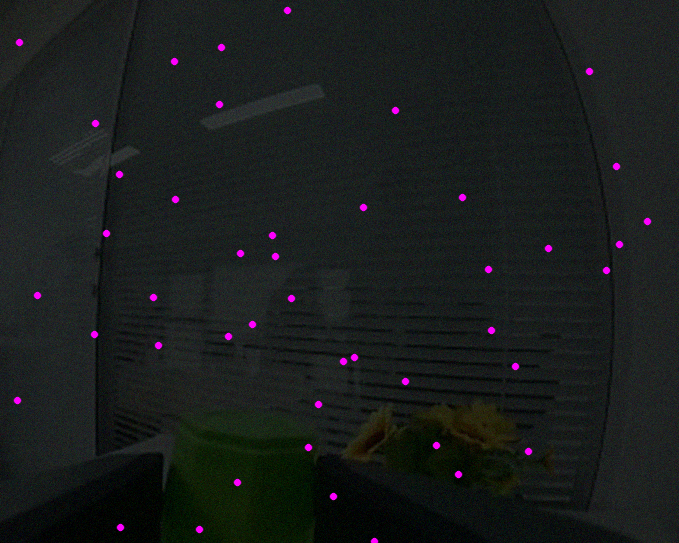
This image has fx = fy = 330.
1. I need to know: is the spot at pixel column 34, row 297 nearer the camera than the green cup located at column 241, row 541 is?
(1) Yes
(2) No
(2)
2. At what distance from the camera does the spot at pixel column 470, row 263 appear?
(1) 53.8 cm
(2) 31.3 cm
(1)
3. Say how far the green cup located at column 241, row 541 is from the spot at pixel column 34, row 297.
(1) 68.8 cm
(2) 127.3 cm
(2)
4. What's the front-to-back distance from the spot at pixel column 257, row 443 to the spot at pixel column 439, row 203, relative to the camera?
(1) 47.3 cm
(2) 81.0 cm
(1)
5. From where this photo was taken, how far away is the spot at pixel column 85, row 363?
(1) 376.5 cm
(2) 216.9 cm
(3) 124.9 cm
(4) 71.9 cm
(4)
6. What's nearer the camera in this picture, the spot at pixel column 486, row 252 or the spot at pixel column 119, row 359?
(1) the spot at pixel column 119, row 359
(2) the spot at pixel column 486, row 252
(2)
